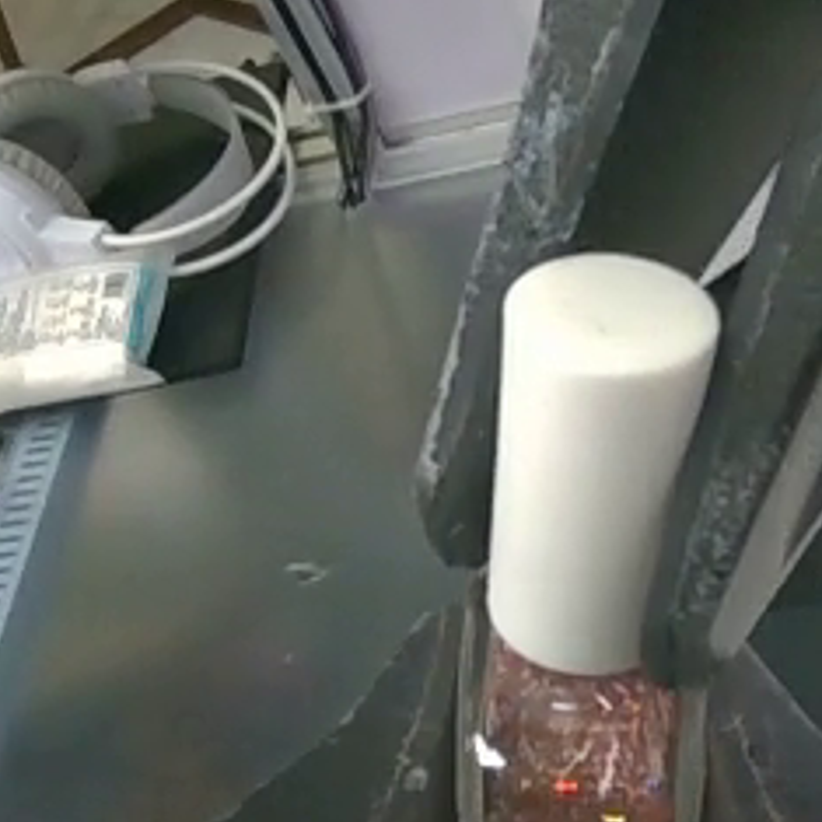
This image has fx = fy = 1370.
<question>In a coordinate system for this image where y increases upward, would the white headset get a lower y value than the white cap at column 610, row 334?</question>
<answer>No</answer>
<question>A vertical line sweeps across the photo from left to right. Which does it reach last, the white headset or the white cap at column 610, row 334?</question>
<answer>The white cap</answer>
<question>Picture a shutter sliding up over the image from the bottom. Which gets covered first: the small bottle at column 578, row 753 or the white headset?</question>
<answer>The small bottle</answer>
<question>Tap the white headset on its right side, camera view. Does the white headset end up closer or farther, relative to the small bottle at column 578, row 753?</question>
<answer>Farther</answer>
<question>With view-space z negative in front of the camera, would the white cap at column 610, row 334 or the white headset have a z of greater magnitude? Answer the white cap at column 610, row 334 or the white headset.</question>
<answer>The white headset</answer>
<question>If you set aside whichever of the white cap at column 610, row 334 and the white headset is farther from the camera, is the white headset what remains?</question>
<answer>No</answer>
